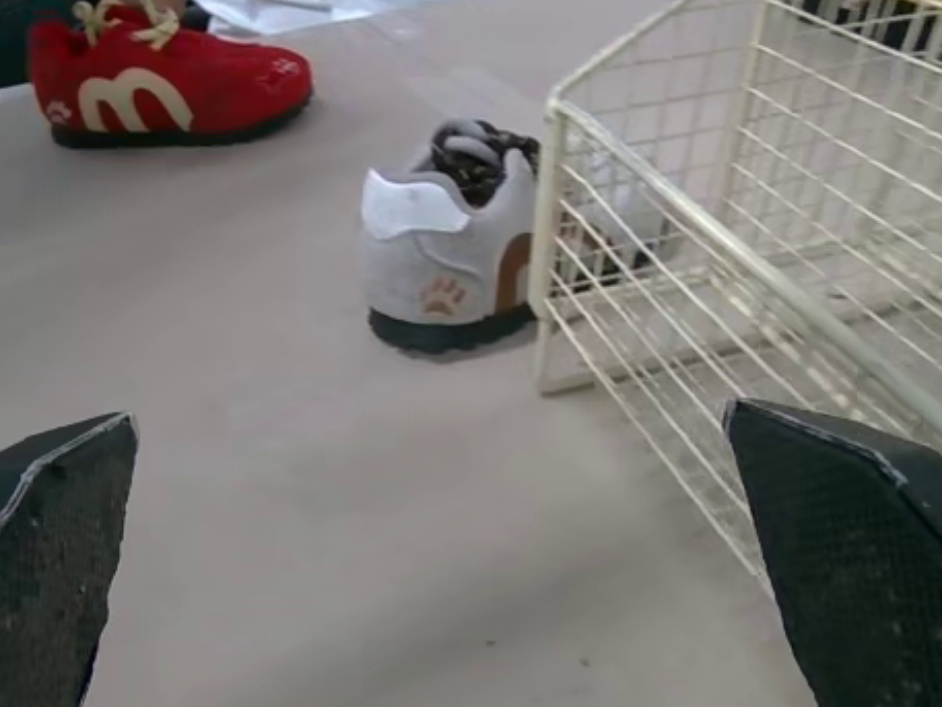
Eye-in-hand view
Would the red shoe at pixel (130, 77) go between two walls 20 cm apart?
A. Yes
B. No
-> A
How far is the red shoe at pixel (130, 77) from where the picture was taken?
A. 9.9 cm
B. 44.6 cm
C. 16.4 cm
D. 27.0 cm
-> B
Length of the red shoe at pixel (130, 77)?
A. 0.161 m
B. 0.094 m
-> A
